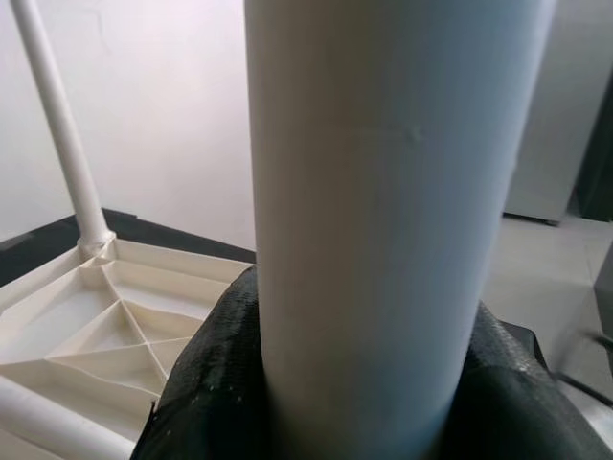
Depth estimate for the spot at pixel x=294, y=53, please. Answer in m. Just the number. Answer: 0.050
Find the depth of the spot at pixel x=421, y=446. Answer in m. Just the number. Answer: 0.060
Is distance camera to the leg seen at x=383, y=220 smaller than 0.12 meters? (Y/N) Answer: Y
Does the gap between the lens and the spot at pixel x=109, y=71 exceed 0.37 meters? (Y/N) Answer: Y
